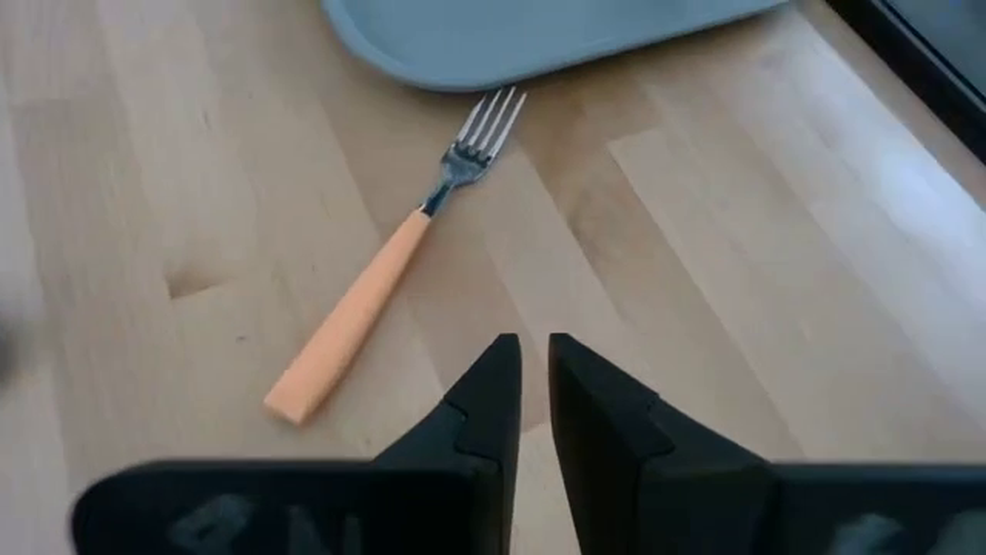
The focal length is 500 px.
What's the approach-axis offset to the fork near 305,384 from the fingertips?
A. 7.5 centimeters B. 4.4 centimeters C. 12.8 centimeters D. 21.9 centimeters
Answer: A
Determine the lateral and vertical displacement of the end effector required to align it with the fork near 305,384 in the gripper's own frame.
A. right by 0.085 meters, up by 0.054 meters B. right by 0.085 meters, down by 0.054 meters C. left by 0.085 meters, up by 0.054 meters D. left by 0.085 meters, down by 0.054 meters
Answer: D
